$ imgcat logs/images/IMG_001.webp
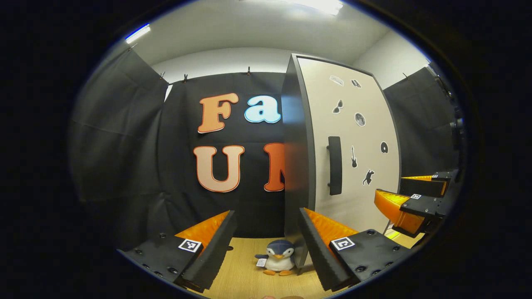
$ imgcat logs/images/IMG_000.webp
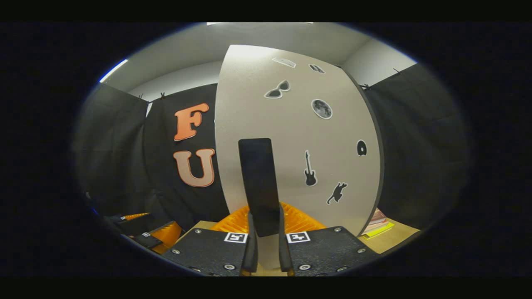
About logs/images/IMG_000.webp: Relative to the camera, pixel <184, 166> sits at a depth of 23.9 in.
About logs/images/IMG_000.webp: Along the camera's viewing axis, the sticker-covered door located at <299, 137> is 6.8 in out.
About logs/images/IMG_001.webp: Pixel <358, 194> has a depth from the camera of 11.9 in.
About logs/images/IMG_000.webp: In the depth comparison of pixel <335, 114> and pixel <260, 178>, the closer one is pixel <260, 178>.
